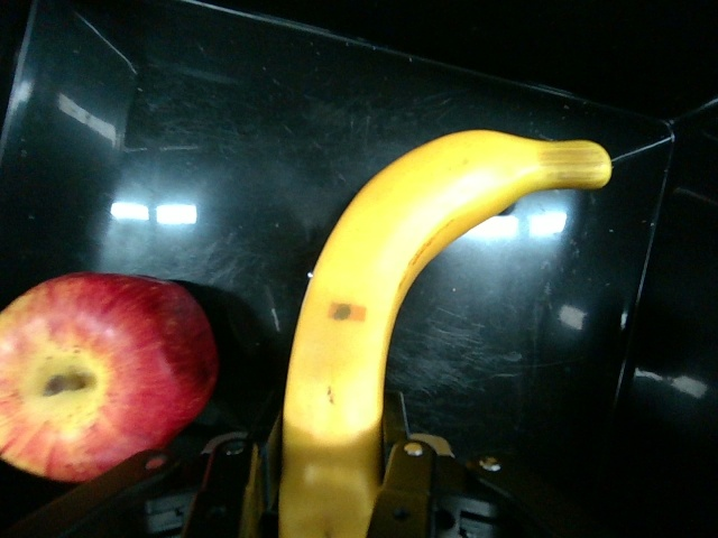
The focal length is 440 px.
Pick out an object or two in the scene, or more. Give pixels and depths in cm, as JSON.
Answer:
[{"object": "apple", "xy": [95, 376], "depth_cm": 12.9}, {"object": "banana", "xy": [369, 325], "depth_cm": 13.1}, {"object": "box floor", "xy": [223, 146], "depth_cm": 19.4}]

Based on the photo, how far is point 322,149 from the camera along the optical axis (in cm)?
19.6

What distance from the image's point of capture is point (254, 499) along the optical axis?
0.326 feet

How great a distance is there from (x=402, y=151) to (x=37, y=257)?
0.554 ft

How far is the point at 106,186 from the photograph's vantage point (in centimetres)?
19.3

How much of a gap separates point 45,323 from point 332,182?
11.9 centimetres

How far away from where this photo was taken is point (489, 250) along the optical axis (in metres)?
0.199

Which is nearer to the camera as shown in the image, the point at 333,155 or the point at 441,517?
the point at 441,517

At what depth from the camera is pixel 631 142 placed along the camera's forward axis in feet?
0.660

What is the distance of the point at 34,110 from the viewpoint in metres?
0.191

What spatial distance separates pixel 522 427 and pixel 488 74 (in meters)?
0.163

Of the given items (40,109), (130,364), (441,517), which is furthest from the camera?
(40,109)

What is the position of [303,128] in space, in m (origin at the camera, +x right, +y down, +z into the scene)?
(-0.027, -0.066, 0.195)

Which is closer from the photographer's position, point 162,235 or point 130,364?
point 130,364

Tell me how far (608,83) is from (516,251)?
0.267 ft

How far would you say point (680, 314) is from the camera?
0.598 feet

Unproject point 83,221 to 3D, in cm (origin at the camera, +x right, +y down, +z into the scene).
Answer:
(-12.4, -2.3, 19.2)

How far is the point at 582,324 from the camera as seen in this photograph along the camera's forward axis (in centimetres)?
20.0
